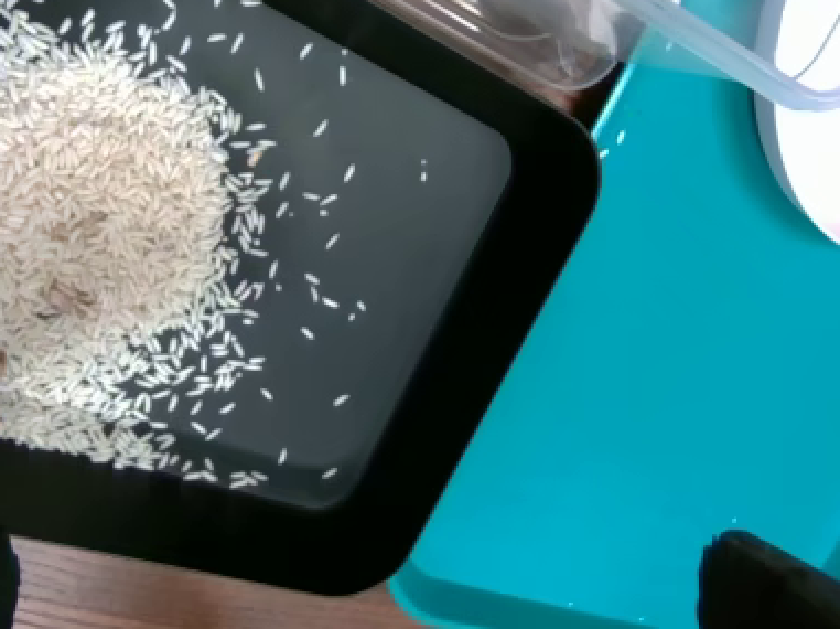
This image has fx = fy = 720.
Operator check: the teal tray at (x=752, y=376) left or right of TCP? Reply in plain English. To bring the tool in line with the teal tray at (x=752, y=376), nudge it right.
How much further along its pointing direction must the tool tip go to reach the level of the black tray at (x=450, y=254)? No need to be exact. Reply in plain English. For the fingertips to be even with the black tray at (x=450, y=254), the arm must advance 7 inches.
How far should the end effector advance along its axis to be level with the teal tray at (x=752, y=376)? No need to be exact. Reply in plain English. Looking down the gripper's axis, the fingertips are behind the teal tray at (x=752, y=376) by 9 inches.
